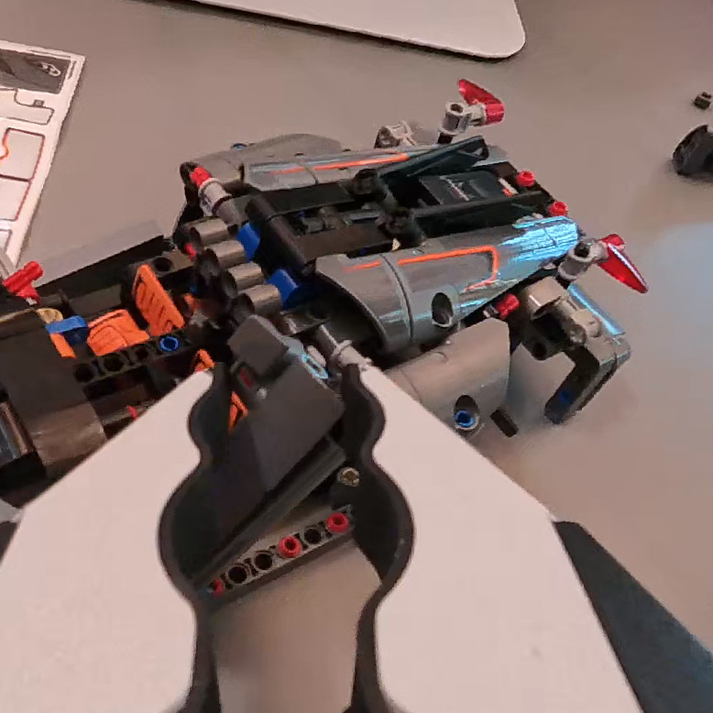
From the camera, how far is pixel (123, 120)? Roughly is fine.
30 centimeters
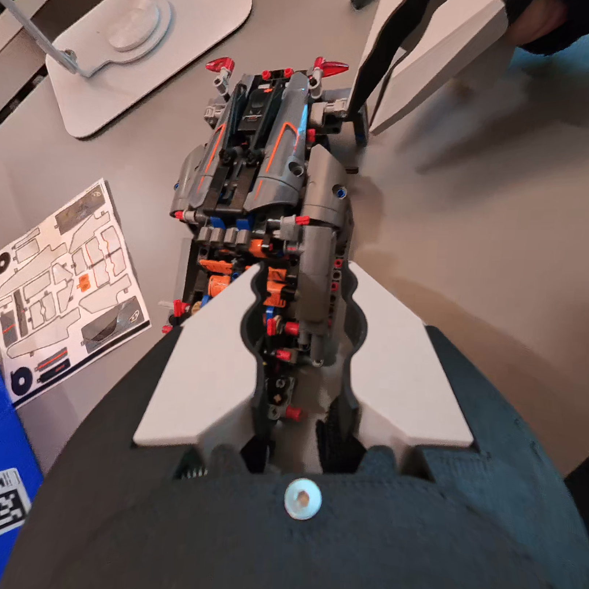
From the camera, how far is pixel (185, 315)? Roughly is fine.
18 centimeters
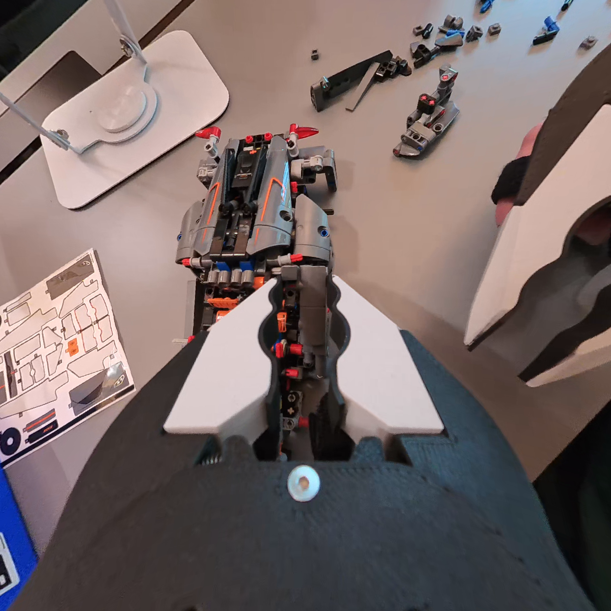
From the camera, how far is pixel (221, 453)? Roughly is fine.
6 centimeters
